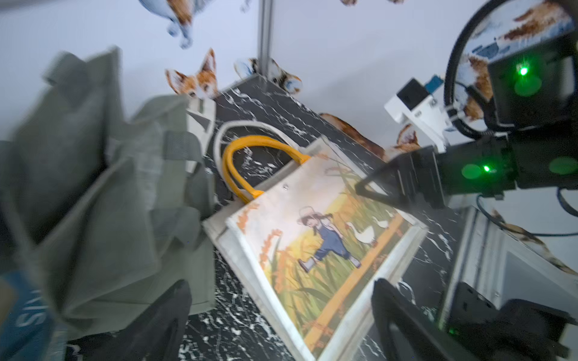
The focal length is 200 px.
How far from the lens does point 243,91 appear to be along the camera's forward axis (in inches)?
24.44

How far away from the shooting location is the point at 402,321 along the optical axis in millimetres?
73

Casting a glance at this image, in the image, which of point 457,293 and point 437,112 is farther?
point 457,293

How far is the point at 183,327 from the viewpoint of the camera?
9.0 cm

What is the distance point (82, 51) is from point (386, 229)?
634 mm

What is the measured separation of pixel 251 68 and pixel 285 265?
600 millimetres

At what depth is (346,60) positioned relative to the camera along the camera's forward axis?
51.9cm

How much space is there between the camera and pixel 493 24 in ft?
1.097

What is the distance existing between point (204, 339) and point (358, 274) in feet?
0.884

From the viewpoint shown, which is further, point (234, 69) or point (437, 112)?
point (234, 69)

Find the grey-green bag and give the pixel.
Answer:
(94, 187)

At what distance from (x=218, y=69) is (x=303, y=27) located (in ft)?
0.845

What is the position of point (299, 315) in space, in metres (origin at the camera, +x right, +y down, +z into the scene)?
(0.025, 0.201, 0.312)

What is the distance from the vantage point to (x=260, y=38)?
624mm

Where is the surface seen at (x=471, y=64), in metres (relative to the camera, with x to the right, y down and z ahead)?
(0.352, -0.195, 0.376)

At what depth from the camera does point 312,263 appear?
0.356 meters

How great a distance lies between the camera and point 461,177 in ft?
0.721

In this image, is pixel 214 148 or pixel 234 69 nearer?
pixel 214 148
